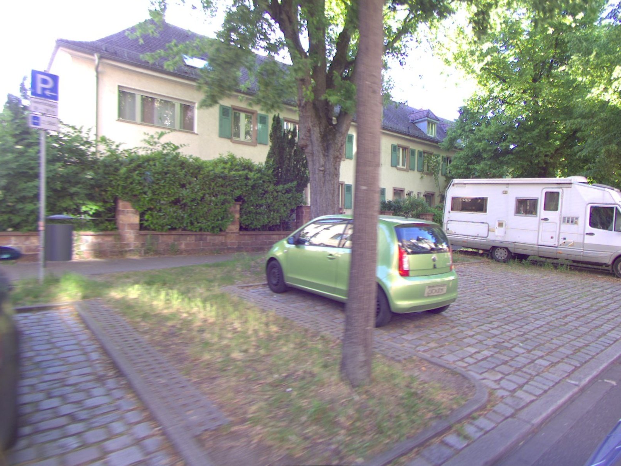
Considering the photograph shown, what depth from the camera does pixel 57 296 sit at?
5.80 meters

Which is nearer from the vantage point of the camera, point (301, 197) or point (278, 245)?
point (278, 245)

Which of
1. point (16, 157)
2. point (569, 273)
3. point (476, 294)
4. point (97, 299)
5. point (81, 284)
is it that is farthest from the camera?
point (569, 273)

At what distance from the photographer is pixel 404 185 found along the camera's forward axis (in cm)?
2481

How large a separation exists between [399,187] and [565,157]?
907 cm

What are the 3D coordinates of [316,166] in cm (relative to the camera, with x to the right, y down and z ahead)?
(18, -177, 1068)

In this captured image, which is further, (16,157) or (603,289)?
(16,157)

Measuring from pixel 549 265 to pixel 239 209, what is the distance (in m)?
10.3

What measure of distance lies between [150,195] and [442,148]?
22.1 meters

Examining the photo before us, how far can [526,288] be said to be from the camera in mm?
8295

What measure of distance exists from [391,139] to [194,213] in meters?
10.1

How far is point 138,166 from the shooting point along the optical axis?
1117 centimetres

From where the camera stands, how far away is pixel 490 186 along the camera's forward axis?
1401 centimetres

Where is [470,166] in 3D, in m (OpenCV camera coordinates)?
(8.91, -3.54, 21.14)

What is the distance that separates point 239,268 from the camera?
8.64 meters

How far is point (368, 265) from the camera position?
5.26 meters

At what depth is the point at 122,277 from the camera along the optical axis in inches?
298

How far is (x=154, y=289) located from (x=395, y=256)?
3774mm

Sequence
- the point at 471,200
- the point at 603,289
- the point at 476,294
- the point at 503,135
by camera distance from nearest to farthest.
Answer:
the point at 476,294 → the point at 603,289 → the point at 471,200 → the point at 503,135

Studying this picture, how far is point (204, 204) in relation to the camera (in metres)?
12.2

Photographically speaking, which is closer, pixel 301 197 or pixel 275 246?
pixel 275 246

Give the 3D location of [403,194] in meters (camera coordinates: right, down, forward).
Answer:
(6.11, -2.41, 24.94)

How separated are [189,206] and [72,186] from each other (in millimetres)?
3077
